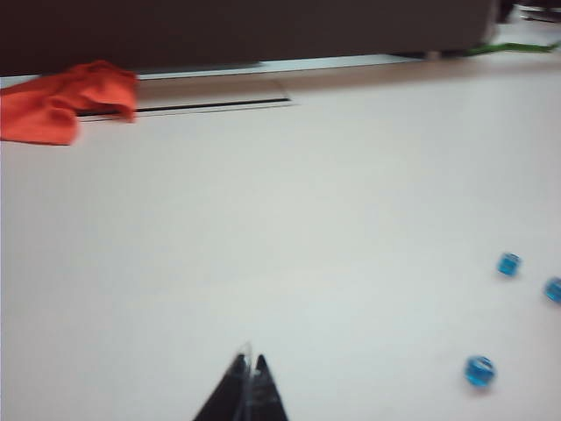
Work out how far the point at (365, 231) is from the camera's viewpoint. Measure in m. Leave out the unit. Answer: 0.340
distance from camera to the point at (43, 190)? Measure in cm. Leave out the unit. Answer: 38.2
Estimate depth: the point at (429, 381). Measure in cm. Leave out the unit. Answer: 22.9
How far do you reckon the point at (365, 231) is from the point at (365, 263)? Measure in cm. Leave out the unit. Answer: 4.0
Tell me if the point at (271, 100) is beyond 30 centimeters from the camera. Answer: Yes.
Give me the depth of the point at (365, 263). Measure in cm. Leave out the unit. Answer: 30.8
